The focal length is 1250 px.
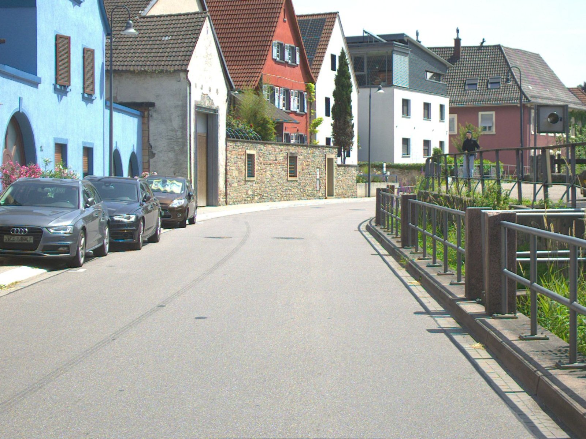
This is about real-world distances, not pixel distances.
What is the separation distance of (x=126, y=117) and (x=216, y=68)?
28.6 ft

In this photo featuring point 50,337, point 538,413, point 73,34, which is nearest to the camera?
point 538,413

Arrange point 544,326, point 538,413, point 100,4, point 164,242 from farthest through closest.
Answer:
point 100,4 > point 164,242 > point 544,326 > point 538,413

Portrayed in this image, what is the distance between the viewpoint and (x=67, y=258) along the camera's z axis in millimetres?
20093

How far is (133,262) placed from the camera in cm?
2232

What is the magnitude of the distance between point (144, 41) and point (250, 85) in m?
14.4

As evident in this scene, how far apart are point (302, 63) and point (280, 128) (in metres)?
10.2

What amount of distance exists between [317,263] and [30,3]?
1458cm

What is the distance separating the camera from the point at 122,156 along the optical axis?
141 ft

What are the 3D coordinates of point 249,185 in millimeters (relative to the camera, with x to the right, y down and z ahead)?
(-1983, -1545, 56945)

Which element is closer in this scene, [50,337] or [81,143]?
[50,337]

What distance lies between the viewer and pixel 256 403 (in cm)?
907

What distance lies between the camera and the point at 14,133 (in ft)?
100

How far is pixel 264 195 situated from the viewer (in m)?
59.1

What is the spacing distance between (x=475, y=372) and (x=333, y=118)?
6237 cm

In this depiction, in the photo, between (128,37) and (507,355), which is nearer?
(507,355)

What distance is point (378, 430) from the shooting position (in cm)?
822

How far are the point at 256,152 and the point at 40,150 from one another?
81.4 feet

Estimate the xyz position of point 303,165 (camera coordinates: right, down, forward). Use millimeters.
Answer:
(525, -2748, 64563)

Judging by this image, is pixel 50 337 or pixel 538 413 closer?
pixel 538 413

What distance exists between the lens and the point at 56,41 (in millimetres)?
34617

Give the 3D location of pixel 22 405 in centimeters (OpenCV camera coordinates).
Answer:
(-189, 129, 879)

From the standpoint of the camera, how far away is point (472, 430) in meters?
8.23
